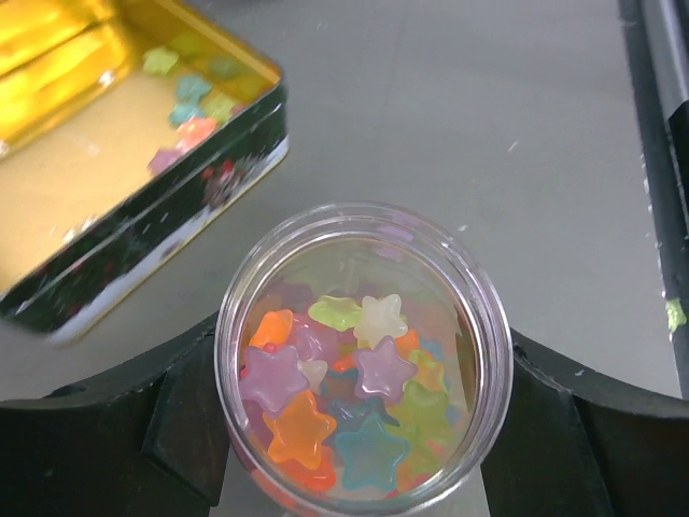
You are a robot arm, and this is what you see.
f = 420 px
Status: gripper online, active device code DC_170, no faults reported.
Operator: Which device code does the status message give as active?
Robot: The active device code is DC_170.
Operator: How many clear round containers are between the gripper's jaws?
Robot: One
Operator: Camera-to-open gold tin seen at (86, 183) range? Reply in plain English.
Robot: The camera is separated from the open gold tin seen at (86, 183) by 23.3 cm.
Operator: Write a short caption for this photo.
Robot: Gripper holding a clear jar of colourful pieces beside an open tin
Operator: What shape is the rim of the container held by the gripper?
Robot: Round
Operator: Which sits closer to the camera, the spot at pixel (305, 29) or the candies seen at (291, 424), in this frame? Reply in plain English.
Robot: Of the two, the spot at pixel (305, 29) and the candies seen at (291, 424), the one nearest the camera is the candies seen at (291, 424).
